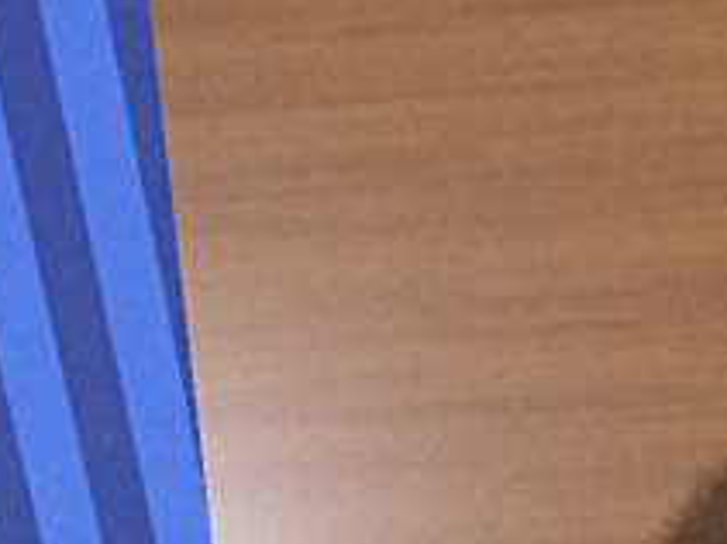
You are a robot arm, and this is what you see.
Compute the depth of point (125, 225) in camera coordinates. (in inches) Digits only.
8.6
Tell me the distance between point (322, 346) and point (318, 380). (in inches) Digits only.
0.2
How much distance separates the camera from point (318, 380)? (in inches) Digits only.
8.8
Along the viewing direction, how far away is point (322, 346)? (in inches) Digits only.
8.7
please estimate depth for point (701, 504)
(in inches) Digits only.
9.0
